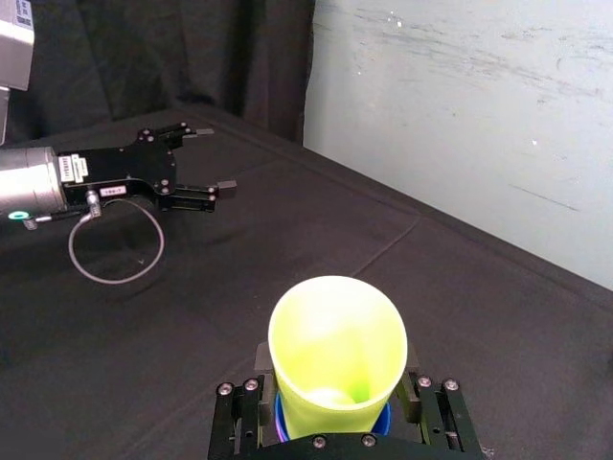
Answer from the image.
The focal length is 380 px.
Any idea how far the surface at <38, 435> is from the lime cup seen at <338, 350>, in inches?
9.7
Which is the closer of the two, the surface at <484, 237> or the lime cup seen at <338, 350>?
lime cup seen at <338, 350>
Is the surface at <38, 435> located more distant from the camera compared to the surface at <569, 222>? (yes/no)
no
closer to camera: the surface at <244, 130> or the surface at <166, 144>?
surface at <166, 144>
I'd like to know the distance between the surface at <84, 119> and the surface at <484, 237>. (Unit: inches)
28.4
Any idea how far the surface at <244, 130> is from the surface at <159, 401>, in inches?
21.6
